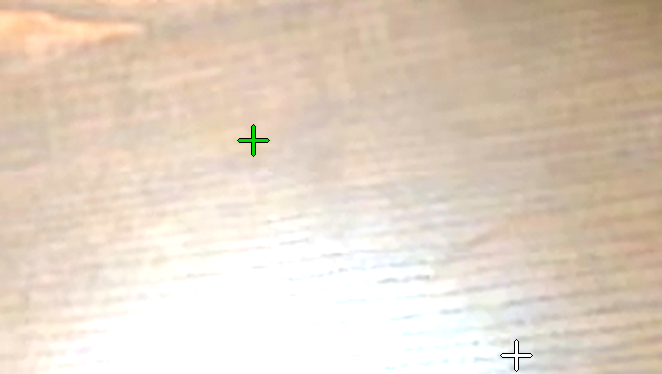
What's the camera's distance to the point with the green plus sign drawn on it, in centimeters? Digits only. 26.7
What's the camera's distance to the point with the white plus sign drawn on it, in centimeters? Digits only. 25.9
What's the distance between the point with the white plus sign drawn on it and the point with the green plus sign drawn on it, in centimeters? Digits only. 10.7
